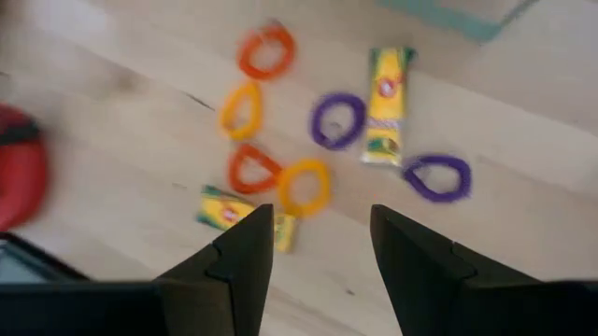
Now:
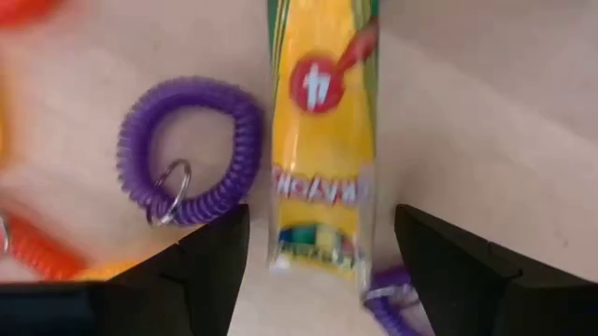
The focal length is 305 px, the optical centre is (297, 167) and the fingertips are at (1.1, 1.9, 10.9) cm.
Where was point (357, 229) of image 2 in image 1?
[398, 139]
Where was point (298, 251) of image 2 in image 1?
[374, 150]
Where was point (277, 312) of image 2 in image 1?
[364, 185]
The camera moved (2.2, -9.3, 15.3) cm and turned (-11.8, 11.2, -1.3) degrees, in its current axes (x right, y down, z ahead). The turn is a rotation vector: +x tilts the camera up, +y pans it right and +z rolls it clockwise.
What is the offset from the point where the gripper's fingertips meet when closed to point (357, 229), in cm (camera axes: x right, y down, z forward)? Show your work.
Match in image 1: (398, 139)
Lens distortion: small
Corrected for the turn = (398, 139) rotated by (11.8, -11.2, 1.3) degrees = (339, 78)
Parallax in y = 78 − 229 = -151 px
Pixels from centre = 78 − 167 = -89 px
Depth = (focal length × move down − pixels from centre × move ahead) / parallax = (305 × (-9.3) − (-89) × 15.3) / (-151) = (-2836.5 − (-1361.7)) / (-151) = -1474.8 / (-151) = 9.8 cm
Right of the camera = (x − centre x) × depth / focal length = (357 − 297) × 9.8 / 305 = 1.9 cm
Down from the camera = (y − centre y) × depth / focal length = (229 − 167) × 9.8 / 305 = 2.0 cm
From the fingertips = (right, down, depth) − fingertips = (1.9, 2.0, 9.8) − (1.1, 1.9, 10.9) = (0.8, 0.1, -1.1) cm
Between the fingers? yes
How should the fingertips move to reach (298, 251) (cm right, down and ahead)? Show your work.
Match in image 1: (374, 150)
Lens distortion: small
Corrected for the turn = (374, 150) rotated by (11.8, -11.2, 1.3) degrees = (315, 88)
Parallax in y = 88 − 251 = -163 px
Pixels from centre = 88 − 167 = -79 px
Depth = (focal length × move down − pixels from centre × move ahead) / parallax = (305 × (-9.3) − (-79) × 15.3) / (-163) = (-2836.5 − (-1208.7)) / (-163) = -1627.8 / (-163) = 10.0 cm
Right of the camera = (x − centre x) × depth / focal length = (298 − 297) × 10.0 / 305 = 0.0 cm
Down from the camera = (y − centre y) × depth / focal length = (251 − 167) × 10.0 / 305 = 2.8 cm
From the fingertips = (right, down, depth) − fingertips = (0.0, 2.8, 10.0) − (1.1, 1.9, 10.9) = (-1.1, 0.9, -0.9) cm
Between the fingers? yes
